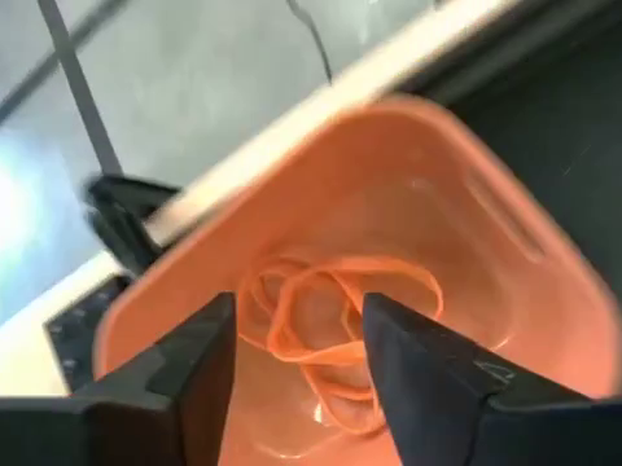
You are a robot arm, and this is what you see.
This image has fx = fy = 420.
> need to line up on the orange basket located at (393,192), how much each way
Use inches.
1.7 inches to the right, then 0.6 inches up
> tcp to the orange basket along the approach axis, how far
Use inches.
about 2.8 inches
